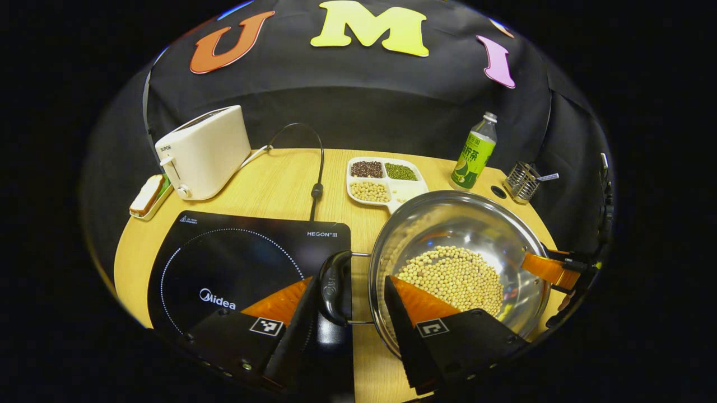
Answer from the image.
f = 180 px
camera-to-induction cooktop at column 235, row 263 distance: 15 centimetres
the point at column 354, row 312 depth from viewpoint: 15 centimetres
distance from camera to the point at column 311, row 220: 24 centimetres
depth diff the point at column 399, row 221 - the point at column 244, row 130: -16 centimetres
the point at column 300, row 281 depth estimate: 13 centimetres
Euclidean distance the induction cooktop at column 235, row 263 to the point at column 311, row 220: 12 centimetres
